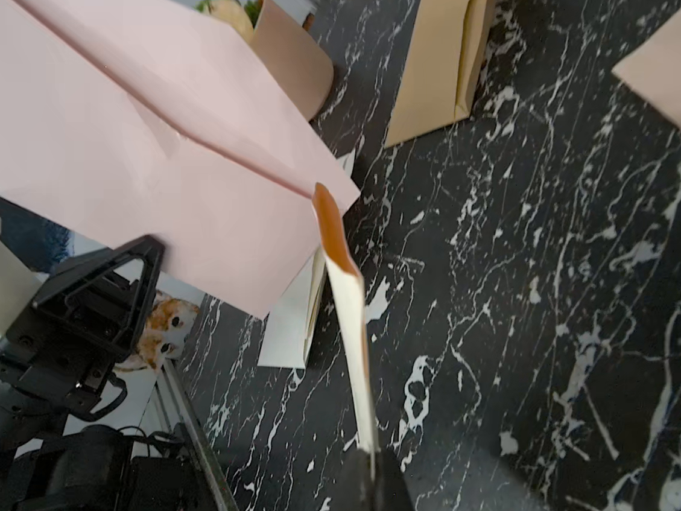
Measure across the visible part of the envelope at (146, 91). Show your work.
True size ≈ 14.3 cm
Edges: (81, 232), (186, 8)
Size in pixels = √((186 − 81)² + (232 − 8)²) = 247 px
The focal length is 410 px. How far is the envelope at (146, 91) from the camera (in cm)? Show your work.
Distance = focal length × true size / size in pixels = 410 × 14.3 / 247 = 23.7 cm
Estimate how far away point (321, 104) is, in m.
0.557
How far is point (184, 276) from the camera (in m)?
0.275
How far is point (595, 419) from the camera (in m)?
0.182
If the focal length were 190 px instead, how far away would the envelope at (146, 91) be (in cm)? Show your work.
Distance = focal length × true size / size in pixels = 190 × 14.3 / 247 = 11.0 cm
